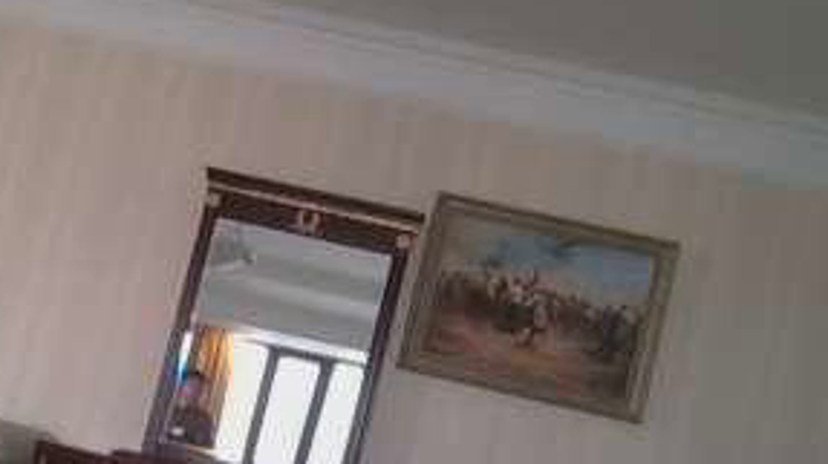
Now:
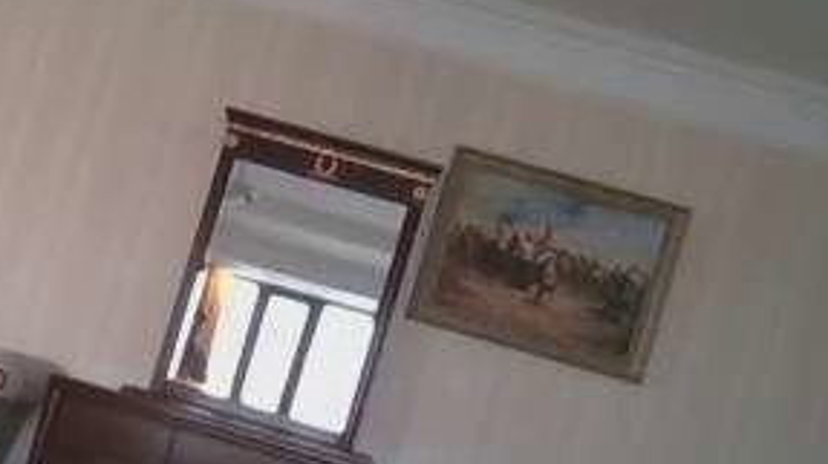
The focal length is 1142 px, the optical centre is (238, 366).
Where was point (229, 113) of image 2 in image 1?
[209, 173]
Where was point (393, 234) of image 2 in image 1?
[380, 285]
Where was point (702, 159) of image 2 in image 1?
[688, 194]
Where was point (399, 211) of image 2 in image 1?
[383, 261]
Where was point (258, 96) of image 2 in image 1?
[238, 155]
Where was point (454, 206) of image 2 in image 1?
[440, 253]
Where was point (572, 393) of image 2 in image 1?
[571, 436]
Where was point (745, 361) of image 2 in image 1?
[746, 395]
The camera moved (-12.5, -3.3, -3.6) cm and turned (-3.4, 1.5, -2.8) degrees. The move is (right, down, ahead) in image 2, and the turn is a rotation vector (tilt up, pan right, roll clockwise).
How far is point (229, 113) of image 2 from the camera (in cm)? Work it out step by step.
Match in image 1: (209, 173)
Lens distortion: small
Corrected for the turn = (209, 173) rotated by (3.4, -1.5, 2.8) degrees = (190, 100)
Parallax in x = 190 - 229 = -39 px
Pixels from centre = 190 - 238 = -48 px
Depth = (focal length · move right - pixels from centre · move ahead) / parallax = (1142 · (-12.5) - (-48) · (-3.6)) / (-39) = (-14275 - 172.8) / (-39) = -14447.8 / (-39) = 370.5 cm
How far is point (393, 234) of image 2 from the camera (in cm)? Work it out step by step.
Match in image 1: (380, 285)
Lens distortion: small
Corrected for the turn = (380, 285) rotated by (3.4, -1.5, 2.8) degrees = (356, 223)
Parallax in x = 356 - 393 = -37 px
Pixels from centre = 356 - 238 = 118 px
Depth = (focal length · move right - pixels from centre · move ahead) / parallax = (1142 · (-12.5) - 118 · (-3.6)) / (-37) = (-14275 - (-424.8)) / (-37) = -13850.2 / (-37) = 374.3 cm
